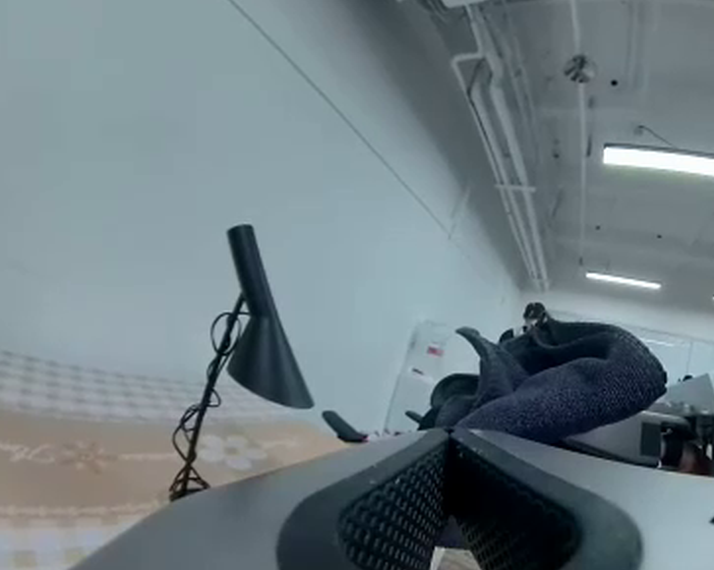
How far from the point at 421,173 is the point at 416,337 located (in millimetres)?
1306

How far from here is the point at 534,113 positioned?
2.05m

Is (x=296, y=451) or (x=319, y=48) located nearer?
(x=296, y=451)

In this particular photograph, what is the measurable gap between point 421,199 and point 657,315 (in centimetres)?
490.5

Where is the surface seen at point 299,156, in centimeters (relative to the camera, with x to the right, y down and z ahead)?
(-29.0, -60.5, 139.4)

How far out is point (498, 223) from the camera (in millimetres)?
3577

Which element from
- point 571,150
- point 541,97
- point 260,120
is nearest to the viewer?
point 260,120

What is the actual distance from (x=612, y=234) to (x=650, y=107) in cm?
264.8

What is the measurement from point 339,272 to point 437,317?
1.30 metres

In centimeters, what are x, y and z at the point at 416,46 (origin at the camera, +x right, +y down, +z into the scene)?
(32.3, -175.0, 180.4)

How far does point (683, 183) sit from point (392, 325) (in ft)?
12.16

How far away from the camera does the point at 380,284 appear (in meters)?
1.98

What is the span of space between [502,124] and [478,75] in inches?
15.25

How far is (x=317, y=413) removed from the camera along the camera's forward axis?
1.70 m

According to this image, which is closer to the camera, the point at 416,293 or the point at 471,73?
the point at 471,73

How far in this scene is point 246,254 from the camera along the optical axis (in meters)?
0.50

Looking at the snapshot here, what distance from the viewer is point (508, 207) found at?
279.8cm

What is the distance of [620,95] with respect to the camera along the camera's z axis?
167.4 cm

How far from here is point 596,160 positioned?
251.4 centimetres

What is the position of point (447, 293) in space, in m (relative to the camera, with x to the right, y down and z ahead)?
(0.847, 0.087, 2.730)

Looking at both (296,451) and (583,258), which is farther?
(583,258)

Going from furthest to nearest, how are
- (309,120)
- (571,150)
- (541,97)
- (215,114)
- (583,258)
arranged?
(583,258)
(571,150)
(541,97)
(309,120)
(215,114)

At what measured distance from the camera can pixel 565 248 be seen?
4457mm
